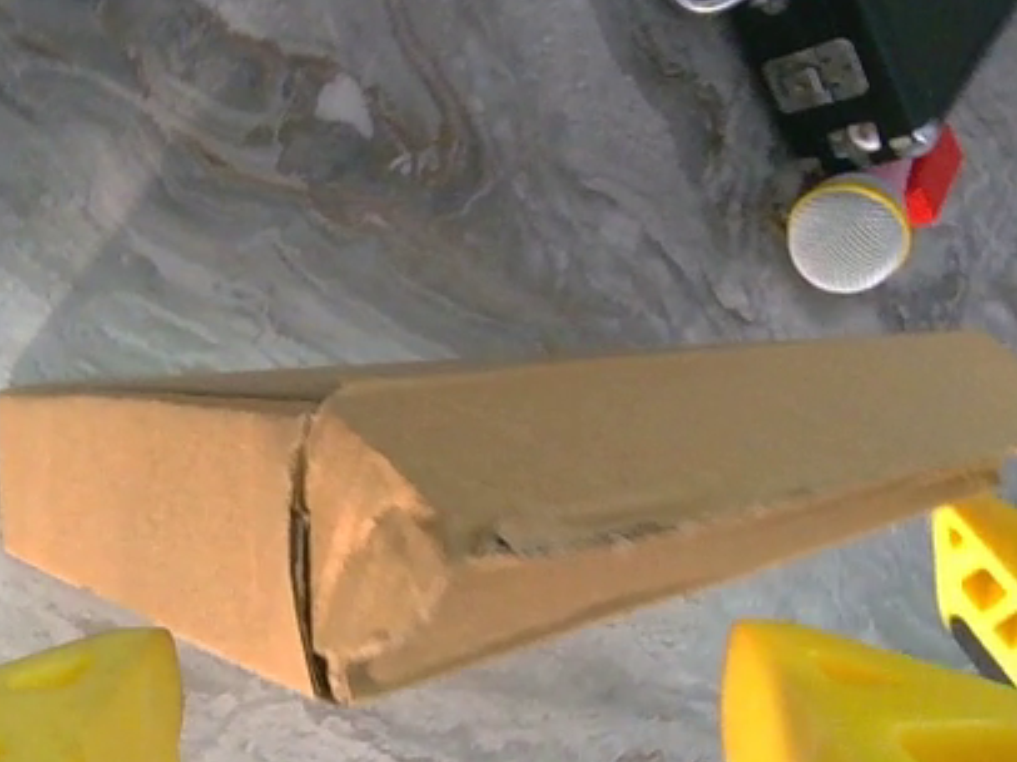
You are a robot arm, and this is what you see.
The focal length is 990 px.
the cardboard seen at column 351, row 532 z distance from camera (centimeters) ... 12.3
the cardboard seen at column 351, row 532 grip opening (centimeters) ... 4.1
the cardboard seen at column 351, row 532 span (centimeters) ... 21.9
